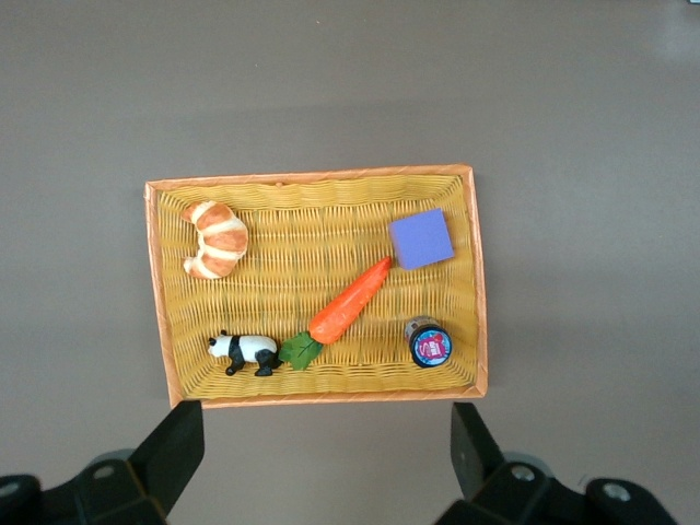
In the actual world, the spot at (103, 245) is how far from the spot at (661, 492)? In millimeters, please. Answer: 845mm.
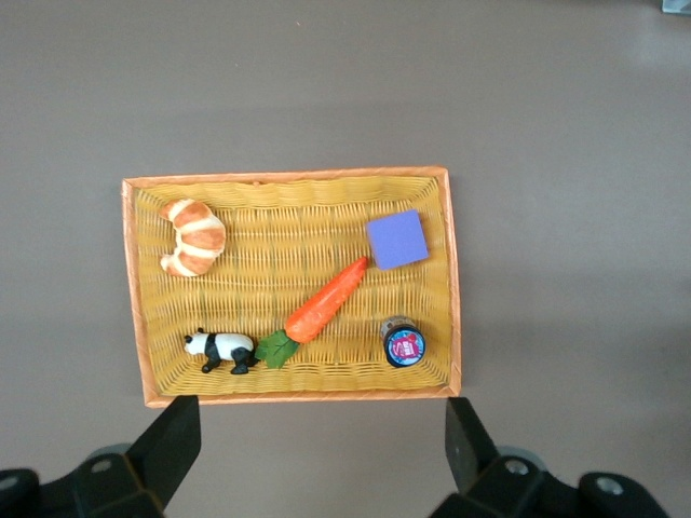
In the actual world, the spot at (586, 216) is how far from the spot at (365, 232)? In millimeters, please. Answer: 303mm.
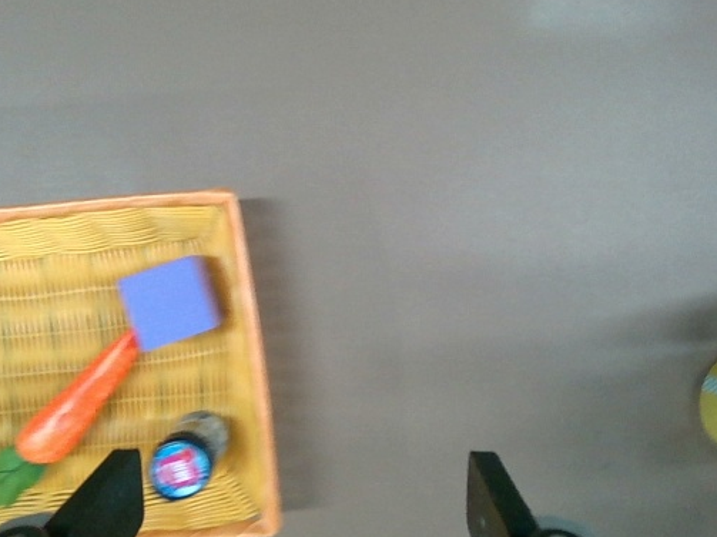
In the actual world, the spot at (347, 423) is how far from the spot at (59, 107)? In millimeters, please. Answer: 385mm.
